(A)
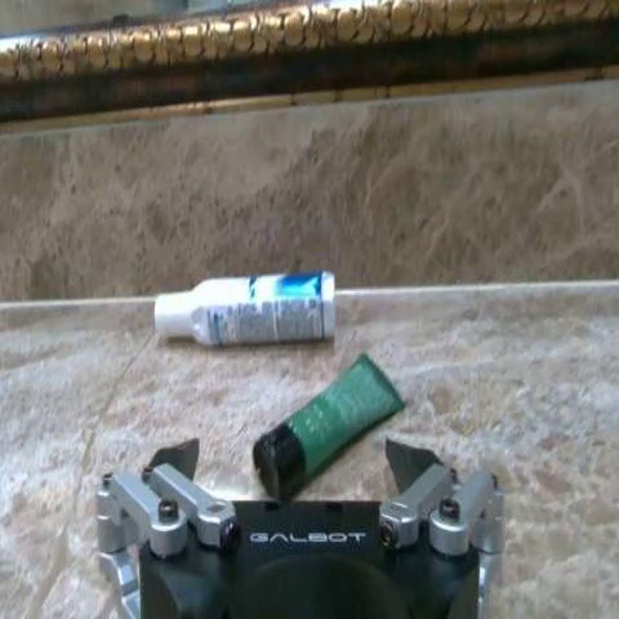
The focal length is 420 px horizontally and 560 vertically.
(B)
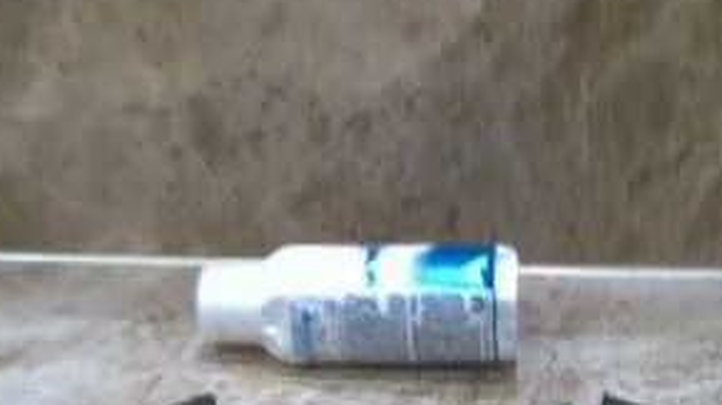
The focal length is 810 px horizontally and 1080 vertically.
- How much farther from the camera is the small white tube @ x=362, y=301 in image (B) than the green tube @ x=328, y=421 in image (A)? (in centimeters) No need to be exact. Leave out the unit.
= 12
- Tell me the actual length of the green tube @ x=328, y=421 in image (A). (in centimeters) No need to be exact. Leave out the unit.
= 10
